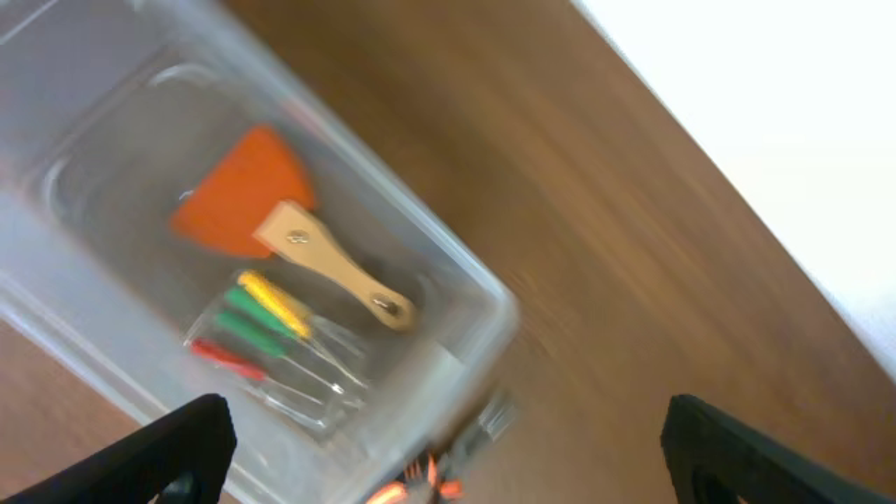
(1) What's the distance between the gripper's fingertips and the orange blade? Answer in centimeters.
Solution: 29.7 centimetres
